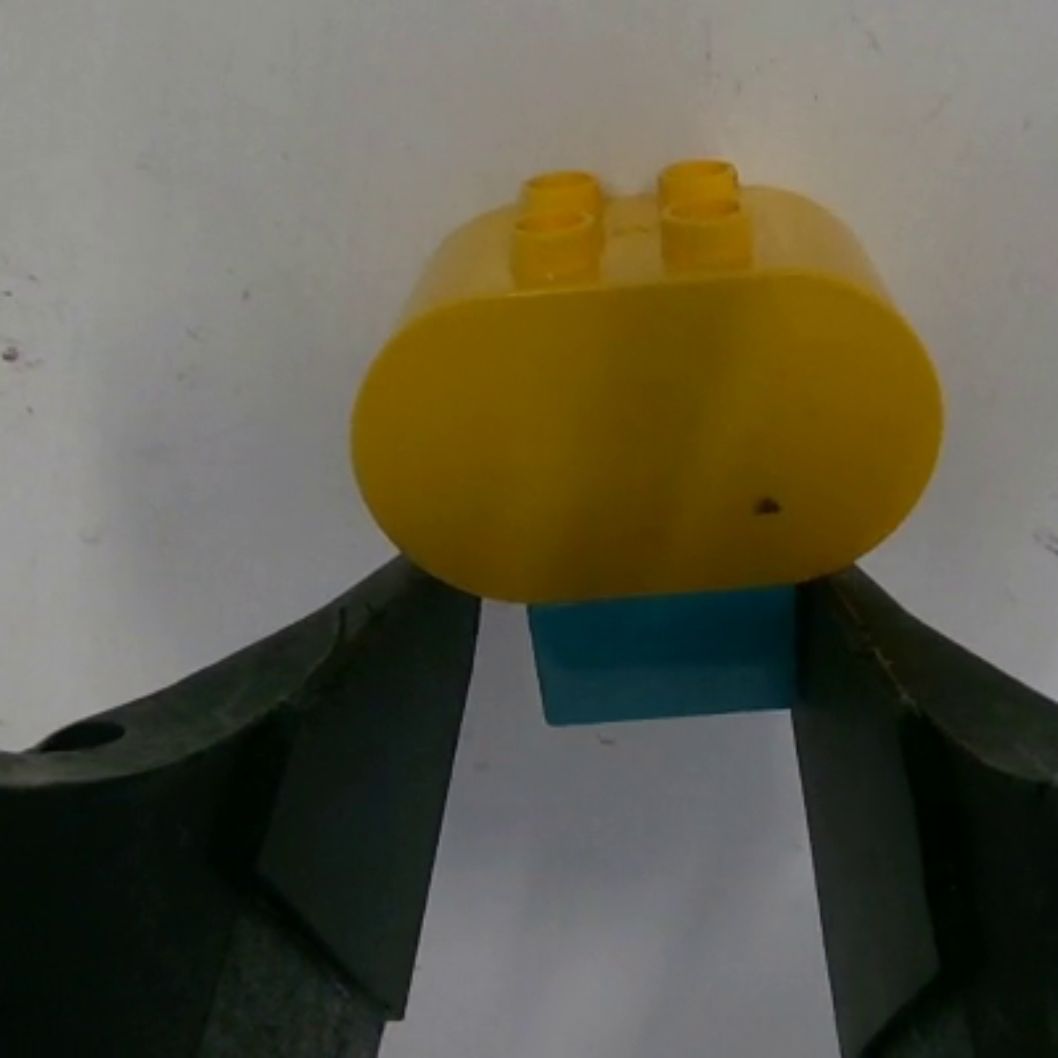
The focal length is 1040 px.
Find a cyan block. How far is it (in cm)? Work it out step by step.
Position in the image: (662, 654)
Edge pixels: (538, 666), (794, 647)
Size in the image = √((794 - 538)² + (666 - 647)²) = 257 px
True size ≈ 3.1 cm
Distance = focal length × true size / size in the image = 1040 × 3.1 / 257 = 12.5 cm
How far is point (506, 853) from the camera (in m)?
0.182
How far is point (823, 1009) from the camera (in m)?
0.204
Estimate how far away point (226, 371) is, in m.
0.139
